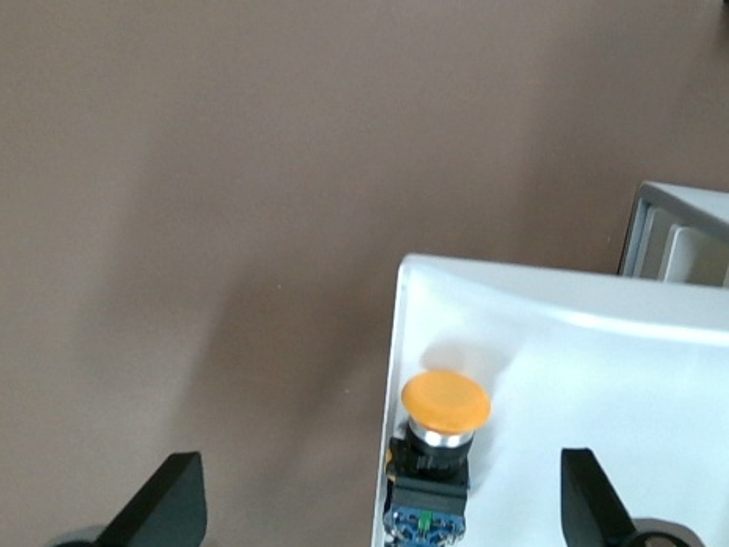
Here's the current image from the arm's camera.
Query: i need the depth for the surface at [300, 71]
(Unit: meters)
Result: About 0.44 meters
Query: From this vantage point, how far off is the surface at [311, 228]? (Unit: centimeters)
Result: About 49 centimeters
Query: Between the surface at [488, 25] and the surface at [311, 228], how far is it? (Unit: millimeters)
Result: About 203 millimeters
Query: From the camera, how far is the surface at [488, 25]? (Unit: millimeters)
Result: About 417 millimeters
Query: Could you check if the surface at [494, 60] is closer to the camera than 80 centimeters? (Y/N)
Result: Y
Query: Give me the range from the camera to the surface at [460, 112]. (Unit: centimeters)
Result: About 44 centimeters
